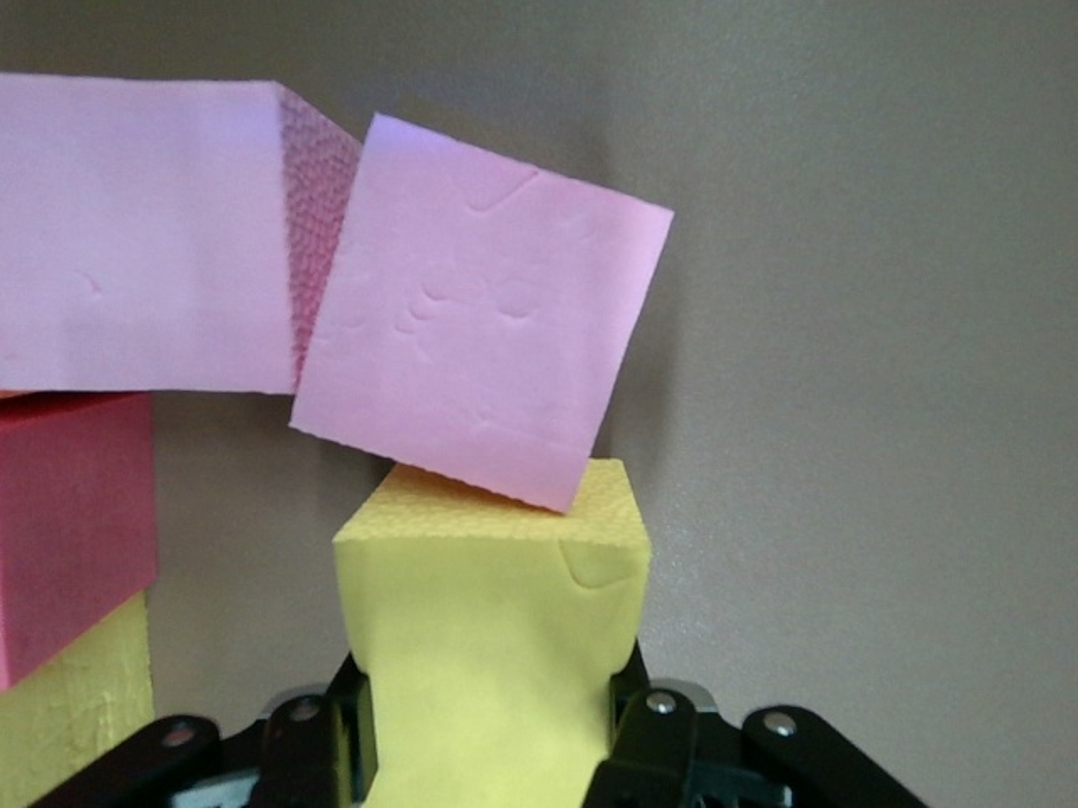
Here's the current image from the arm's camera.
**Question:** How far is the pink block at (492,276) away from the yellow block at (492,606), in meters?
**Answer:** 0.06

